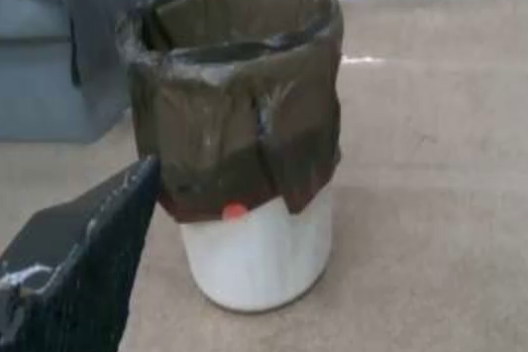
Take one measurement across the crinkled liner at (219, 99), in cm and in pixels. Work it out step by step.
Physical span ≈ 21.3 cm
Opposite edges: (132, 107), (335, 89)
Span in the image = √((335 − 132)² + (107 − 89)²) = 204 px
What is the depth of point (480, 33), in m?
1.185
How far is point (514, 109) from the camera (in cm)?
89.5
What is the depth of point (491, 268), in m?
0.598
